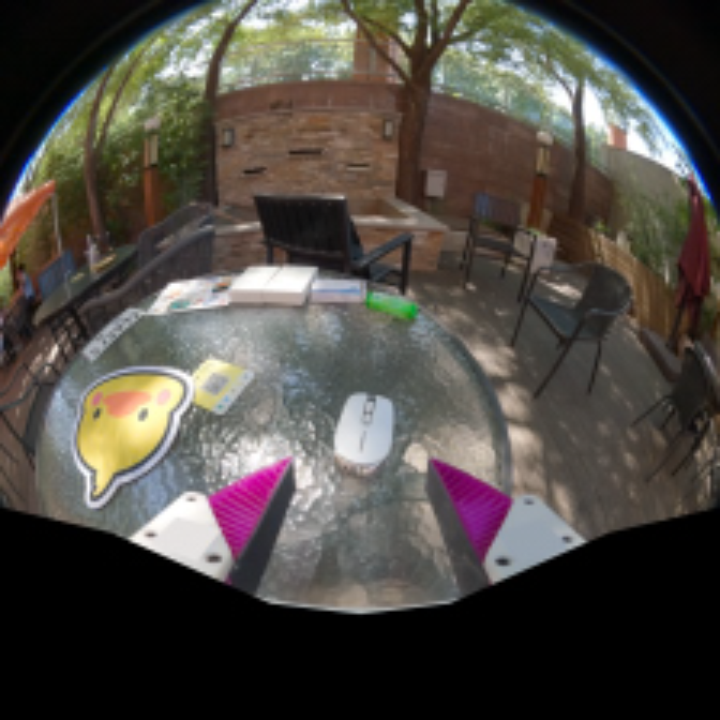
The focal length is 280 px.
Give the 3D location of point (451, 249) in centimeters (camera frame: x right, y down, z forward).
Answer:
(110.8, -133.7, 311.6)

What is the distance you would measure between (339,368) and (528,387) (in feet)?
4.744

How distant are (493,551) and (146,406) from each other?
1.313ft

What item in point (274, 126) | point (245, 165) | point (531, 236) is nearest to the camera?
point (531, 236)

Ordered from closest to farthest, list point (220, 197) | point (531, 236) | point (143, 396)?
1. point (143, 396)
2. point (531, 236)
3. point (220, 197)

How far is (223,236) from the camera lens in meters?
2.008

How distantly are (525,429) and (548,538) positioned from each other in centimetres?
138.3

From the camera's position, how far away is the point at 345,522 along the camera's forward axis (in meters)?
0.221

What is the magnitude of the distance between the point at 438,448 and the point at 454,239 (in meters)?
3.321

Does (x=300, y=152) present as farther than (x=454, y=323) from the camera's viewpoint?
Yes

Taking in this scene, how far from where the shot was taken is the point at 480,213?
2201mm

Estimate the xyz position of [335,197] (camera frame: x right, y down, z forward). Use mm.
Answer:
(-79, -521, 800)

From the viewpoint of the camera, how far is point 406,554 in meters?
0.197

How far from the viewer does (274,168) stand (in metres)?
3.112

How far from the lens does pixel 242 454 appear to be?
0.870 ft

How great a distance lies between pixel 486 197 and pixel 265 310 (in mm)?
2529

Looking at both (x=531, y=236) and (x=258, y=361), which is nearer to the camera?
(x=258, y=361)

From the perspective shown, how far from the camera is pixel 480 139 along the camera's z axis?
3.172m

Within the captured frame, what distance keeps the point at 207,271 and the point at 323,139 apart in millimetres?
3345

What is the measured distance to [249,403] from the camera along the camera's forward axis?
319 millimetres

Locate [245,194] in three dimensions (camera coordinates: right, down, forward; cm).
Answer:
(-163.9, -235.6, 327.4)

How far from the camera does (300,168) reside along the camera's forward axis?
10.440 ft
